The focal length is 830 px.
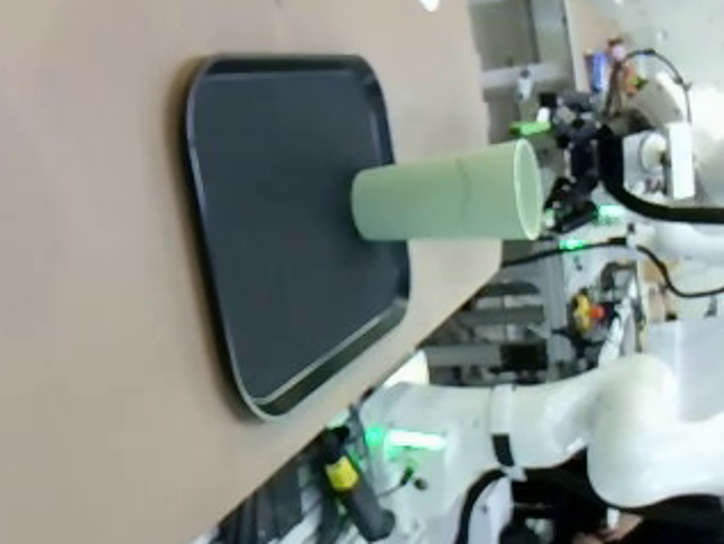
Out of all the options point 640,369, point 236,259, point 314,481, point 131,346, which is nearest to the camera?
point 131,346

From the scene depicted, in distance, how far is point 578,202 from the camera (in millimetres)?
863

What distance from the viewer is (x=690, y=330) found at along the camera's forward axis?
2.584 meters

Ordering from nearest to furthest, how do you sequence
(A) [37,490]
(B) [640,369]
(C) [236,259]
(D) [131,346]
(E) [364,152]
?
(A) [37,490]
(D) [131,346]
(C) [236,259]
(E) [364,152]
(B) [640,369]

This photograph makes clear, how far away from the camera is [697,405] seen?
242.9 centimetres

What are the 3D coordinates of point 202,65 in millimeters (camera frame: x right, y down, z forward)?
(-106, -139, 540)

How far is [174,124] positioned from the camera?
0.532m

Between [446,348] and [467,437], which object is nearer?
[467,437]

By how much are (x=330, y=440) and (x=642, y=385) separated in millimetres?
399

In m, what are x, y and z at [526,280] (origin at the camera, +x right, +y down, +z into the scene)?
(0.521, 0.022, 2.613)

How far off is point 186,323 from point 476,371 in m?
2.296

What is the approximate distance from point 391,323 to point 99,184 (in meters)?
0.394

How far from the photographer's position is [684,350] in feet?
8.372

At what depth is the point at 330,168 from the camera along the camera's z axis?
0.728 meters

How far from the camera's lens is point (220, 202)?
0.569 m

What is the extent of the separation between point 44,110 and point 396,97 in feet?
1.709

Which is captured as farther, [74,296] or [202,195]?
[202,195]

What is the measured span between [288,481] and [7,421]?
520 mm

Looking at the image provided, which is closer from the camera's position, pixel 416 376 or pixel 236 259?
pixel 236 259

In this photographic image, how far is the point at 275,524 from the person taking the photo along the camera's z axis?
2.776 feet

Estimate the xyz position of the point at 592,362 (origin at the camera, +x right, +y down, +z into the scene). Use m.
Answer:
(0.739, 0.283, 2.592)

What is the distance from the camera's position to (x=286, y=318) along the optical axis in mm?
643

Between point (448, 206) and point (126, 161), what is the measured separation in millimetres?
310
